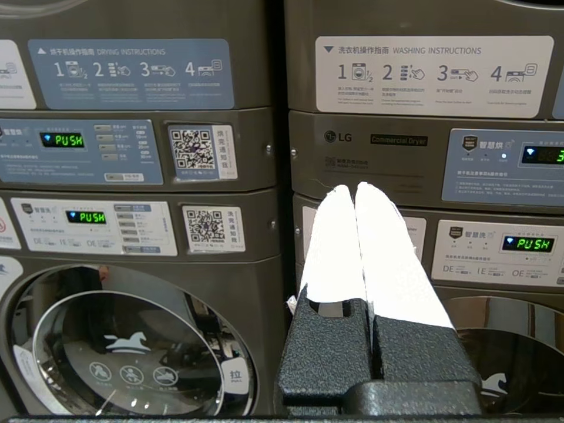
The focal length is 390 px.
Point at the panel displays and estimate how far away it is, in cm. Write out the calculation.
Pixel: (62, 139)
Endpoints: (41, 140), (83, 140)
Apparent size = 83 − 41 = 42 px
True size ≈ 6.8 cm
Distance = focal length × true size ÷ apparent size = 390 × 6.8 ÷ 42 = 63.1 cm
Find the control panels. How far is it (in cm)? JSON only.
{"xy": [561, 167], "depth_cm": 50.9}
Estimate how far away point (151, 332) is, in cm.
78.0
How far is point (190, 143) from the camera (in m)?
0.589
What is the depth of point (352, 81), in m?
0.503
